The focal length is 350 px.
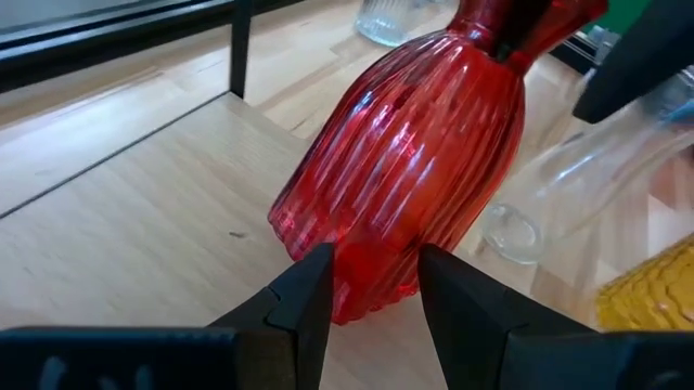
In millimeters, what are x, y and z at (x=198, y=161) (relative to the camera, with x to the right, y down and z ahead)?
(-68, -16, 159)

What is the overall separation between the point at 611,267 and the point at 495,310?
0.279m

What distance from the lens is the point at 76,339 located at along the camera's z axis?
3.4 cm

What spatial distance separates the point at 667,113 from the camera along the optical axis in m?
0.169

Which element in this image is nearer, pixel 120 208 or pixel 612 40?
pixel 120 208

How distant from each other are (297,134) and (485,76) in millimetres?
177

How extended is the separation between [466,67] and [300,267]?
6.8 cm

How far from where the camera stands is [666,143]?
17.8cm

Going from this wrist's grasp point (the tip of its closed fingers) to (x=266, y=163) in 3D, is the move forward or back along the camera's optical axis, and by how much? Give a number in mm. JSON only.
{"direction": "forward", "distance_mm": 62}

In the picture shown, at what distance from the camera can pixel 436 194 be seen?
0.321 feet

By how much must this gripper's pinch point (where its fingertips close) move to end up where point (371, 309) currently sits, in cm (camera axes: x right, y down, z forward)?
(-0.3, 1.7, 0.5)

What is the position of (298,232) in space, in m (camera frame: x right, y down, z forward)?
(-0.017, 0.012, 0.121)

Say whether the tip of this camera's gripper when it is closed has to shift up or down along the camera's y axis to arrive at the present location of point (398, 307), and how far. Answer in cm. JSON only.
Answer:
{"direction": "down", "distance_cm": 2.7}

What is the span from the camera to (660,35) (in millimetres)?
86

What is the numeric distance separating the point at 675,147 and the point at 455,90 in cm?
16.2

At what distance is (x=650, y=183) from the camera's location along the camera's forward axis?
37.7 cm

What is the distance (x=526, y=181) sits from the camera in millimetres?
241

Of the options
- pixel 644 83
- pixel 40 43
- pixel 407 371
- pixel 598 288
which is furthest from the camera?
pixel 598 288

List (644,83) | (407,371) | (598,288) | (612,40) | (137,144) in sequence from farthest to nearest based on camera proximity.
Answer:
1. (612,40)
2. (598,288)
3. (137,144)
4. (407,371)
5. (644,83)

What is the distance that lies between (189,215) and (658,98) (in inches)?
8.84

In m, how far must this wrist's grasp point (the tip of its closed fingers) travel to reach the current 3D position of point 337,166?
0.032

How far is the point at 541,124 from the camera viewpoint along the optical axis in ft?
1.246

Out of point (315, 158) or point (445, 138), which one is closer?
point (445, 138)

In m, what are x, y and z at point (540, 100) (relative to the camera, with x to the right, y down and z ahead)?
(0.227, -0.116, 0.413)

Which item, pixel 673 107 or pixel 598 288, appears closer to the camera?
pixel 673 107

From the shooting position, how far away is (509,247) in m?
0.254

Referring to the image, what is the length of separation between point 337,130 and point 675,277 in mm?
223
